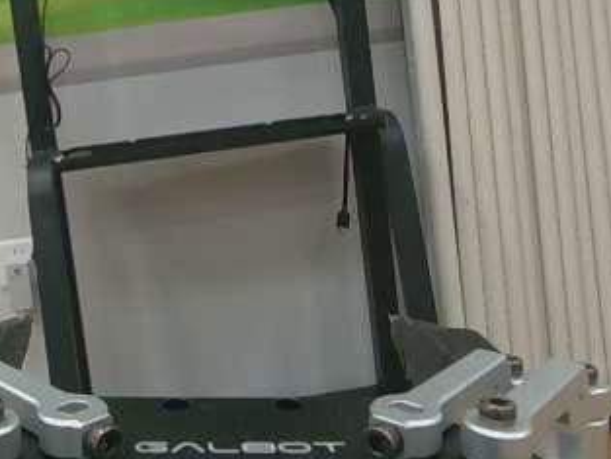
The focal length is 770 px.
1. I need to know if the surface at (x=344, y=172) is closer than 3.2 feet to the camera. (yes/no)
no
2. Tell me how far into the scene the surface at (x=592, y=258) sits, measured from the camera. Answer in feet. A rough figure will do.
4 feet
3. Find the distance between the surface at (x=131, y=102) and the camera. Answer in feet. A rough figure will do.
4 feet
4. At what distance from the camera does the surface at (x=194, y=32) appear? Answer in feet. A rough figure will do.
4 feet
5. Let me know the depth of the surface at (x=520, y=297). Answer in feet. A rough figure will do.
4 feet
